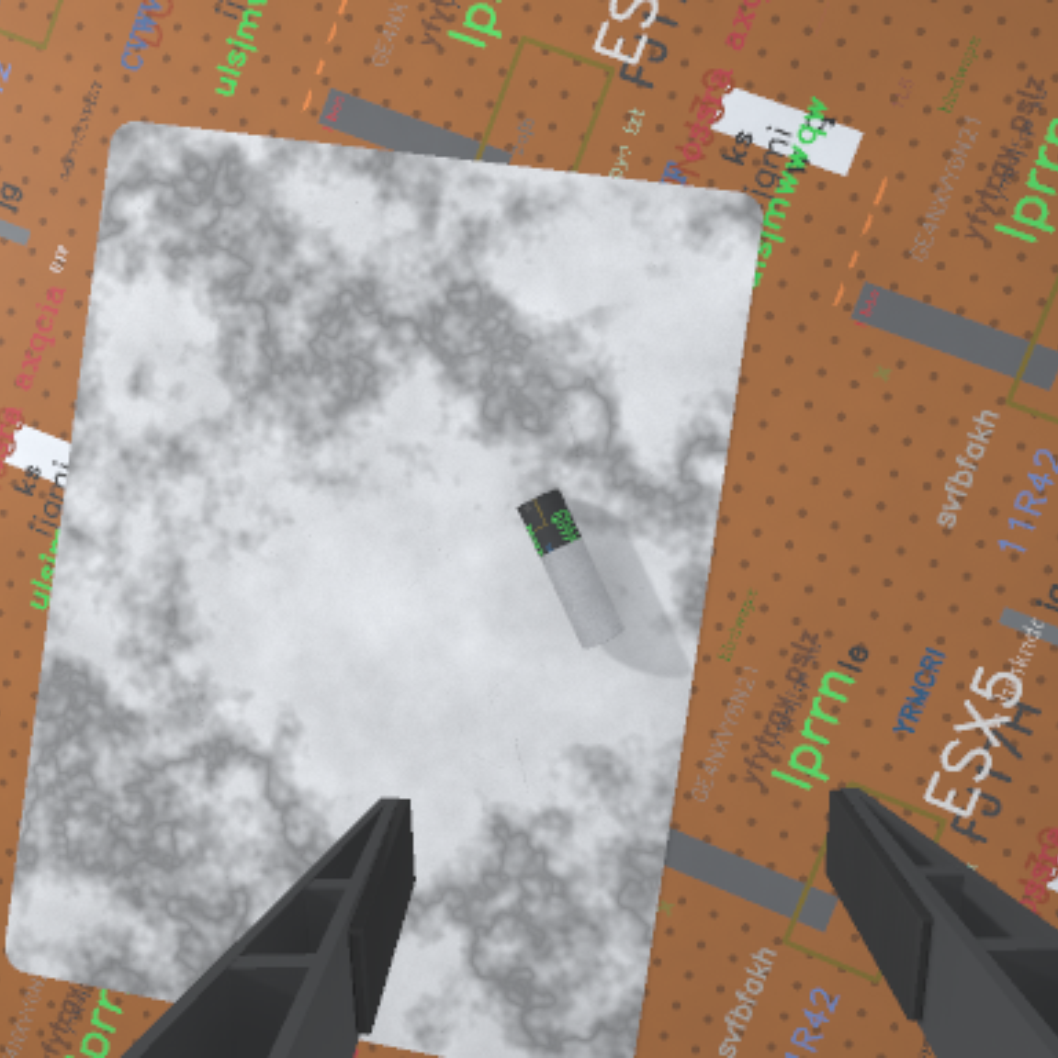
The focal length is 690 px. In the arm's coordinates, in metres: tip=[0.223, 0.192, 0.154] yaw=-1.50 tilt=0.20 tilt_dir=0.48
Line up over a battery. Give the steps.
Battery: pixel (571, 568)
Where the gripper would land: (615, 636)
Error right in the picture ≈ -0.019 m
Error up in the picture ≈ 0.033 m
Picture right, in the arm's axes = (cos(yaw), sin(yaw)) = (cos(-1.50), sin(-1.50)) = (0.071, -0.997)
Picture up, in the arm's axes = (-sin(yaw), cos(yaw)) = (0.997, 0.071)
Move = error right × picture right + error up × picture up = -0.019 × (0.071, -0.997) + 0.033 × (0.997, 0.071) = (0.032, 0.021) m
Target = tip + move = (0.223, 0.192) + (0.032, 0.021) = (0.255, 0.213) m
Distance to move = √(0.032² + 0.021²) = 0.038 m
Lined up before the move (within 0.02 m)? 0.038 ≥ 0.02, so no
